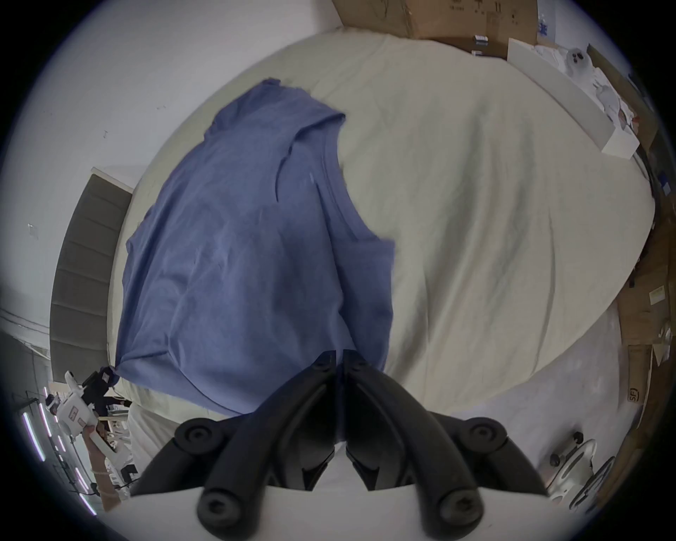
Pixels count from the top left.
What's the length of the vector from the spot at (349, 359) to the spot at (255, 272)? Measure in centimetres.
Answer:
12.3 cm.
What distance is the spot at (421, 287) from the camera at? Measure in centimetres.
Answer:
13.2 cm.
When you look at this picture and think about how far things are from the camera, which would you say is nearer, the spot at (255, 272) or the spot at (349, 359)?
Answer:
The spot at (349, 359).
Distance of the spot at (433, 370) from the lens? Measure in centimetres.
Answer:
11.5 cm.
